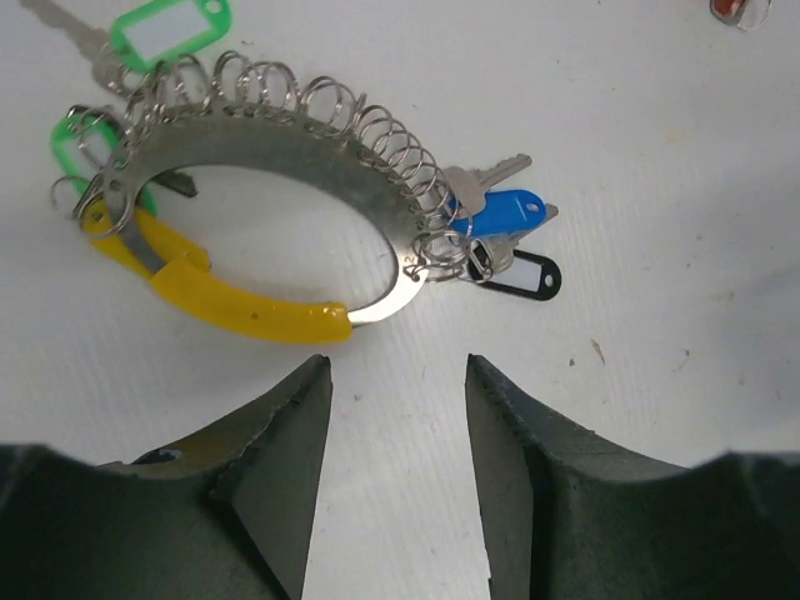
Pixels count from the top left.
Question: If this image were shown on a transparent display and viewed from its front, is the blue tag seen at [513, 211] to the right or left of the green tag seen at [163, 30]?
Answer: right

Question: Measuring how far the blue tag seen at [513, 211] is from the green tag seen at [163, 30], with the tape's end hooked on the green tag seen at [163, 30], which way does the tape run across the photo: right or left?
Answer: right

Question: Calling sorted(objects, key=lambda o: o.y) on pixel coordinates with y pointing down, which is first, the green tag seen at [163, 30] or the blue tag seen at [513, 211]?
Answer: the green tag

